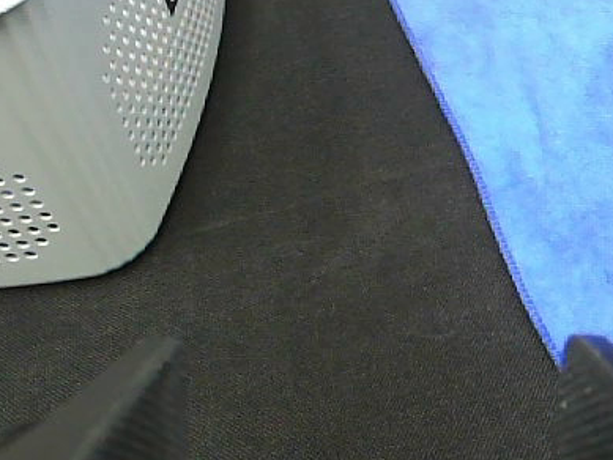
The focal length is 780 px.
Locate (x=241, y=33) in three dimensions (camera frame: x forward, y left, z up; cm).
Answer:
(58.6, 4.9, 14.8)

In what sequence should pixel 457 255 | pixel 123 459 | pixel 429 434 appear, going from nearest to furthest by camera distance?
1. pixel 123 459
2. pixel 429 434
3. pixel 457 255

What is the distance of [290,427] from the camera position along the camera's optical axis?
1.266 feet

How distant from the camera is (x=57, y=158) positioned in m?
0.383

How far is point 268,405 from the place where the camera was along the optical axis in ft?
1.295

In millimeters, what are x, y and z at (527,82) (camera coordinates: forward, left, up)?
(508, -148, 99)

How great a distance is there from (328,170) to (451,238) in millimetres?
94

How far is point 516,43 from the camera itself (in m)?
0.533

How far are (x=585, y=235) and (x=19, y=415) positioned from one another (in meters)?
0.313

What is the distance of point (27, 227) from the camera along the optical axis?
41.7cm

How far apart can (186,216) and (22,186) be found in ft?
0.363

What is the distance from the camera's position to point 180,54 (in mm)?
483

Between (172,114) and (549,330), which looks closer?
(549,330)

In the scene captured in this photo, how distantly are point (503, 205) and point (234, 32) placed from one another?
0.851ft

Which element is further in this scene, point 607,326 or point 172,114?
point 172,114

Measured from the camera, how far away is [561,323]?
0.396m

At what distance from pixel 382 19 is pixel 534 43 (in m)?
0.115

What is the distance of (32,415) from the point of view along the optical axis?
41.3cm

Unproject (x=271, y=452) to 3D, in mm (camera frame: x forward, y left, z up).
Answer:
(379, 16, -105)

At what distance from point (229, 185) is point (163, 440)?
386 millimetres

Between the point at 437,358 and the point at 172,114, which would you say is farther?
the point at 172,114

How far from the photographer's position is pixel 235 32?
589 millimetres

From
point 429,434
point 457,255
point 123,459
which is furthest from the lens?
point 457,255
